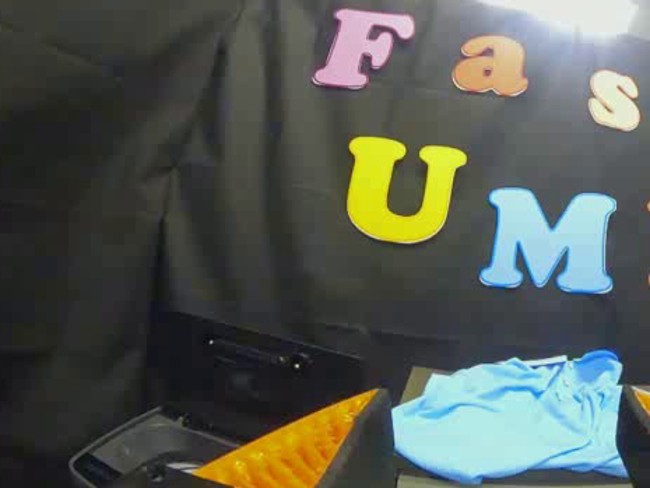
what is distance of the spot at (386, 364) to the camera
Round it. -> ~45in
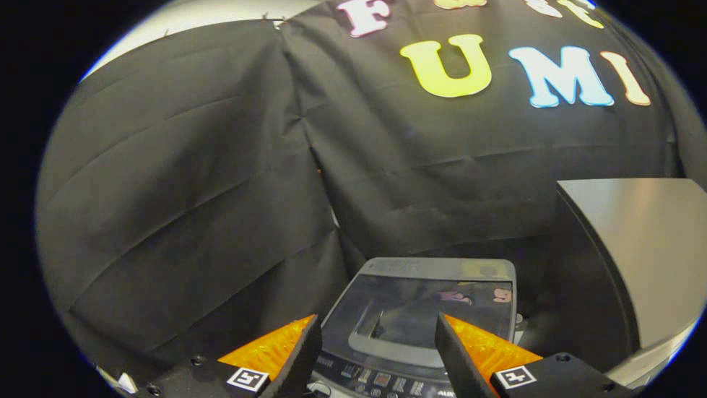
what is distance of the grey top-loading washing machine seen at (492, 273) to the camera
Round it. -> ~15in
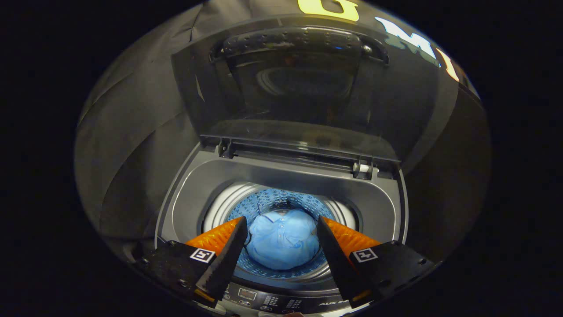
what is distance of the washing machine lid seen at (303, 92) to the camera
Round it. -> ~6in
